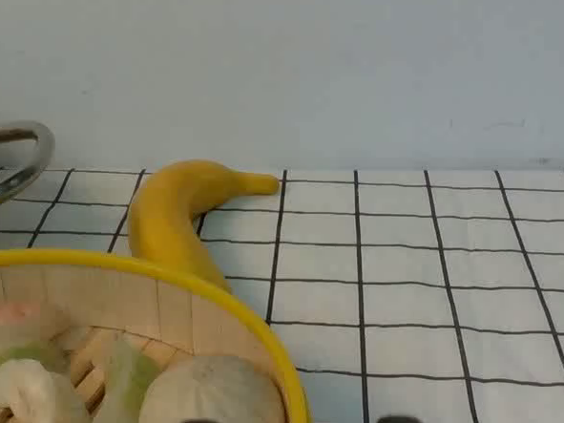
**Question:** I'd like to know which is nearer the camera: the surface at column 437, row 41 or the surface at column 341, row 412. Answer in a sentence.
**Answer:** Looking at the surface at column 437, row 41 and the surface at column 341, row 412, the camera sits closer to the surface at column 341, row 412.

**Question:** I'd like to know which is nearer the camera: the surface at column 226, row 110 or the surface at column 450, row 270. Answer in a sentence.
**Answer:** Looking at the surface at column 226, row 110 and the surface at column 450, row 270, the camera sits closer to the surface at column 450, row 270.

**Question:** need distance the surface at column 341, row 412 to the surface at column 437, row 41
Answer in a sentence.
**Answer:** The 3D distance between the surface at column 341, row 412 and the surface at column 437, row 41 comes to 27.9 cm.

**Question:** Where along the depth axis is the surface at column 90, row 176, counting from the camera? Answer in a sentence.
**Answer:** The camera is separated from the surface at column 90, row 176 by 58.1 cm.

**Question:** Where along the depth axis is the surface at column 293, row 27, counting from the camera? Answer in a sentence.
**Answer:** From the viewpoint of this photo, the surface at column 293, row 27 is 55.6 cm away.

